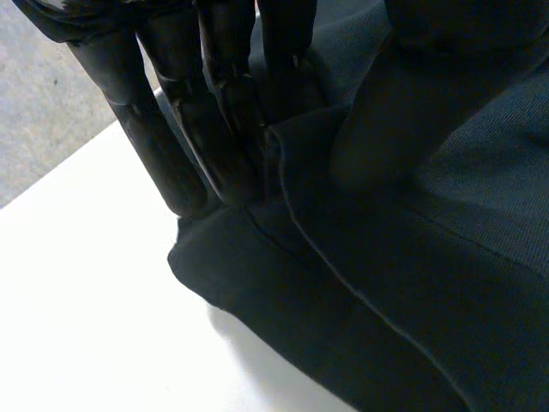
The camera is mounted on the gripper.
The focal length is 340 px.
Q1. What is the true 3D distance from the point at (x=58, y=96) to the point at (x=27, y=50)? [m] Roughly is fine.
A1. 0.07 m

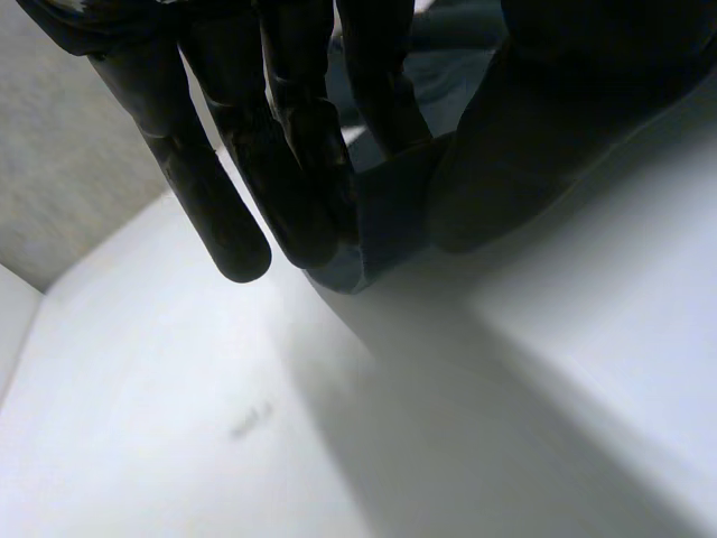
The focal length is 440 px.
Q2. What is the true 3D distance from the point at (x=299, y=398) to the point at (x=290, y=371)? [m] Roughly is fine.
A2. 0.02 m

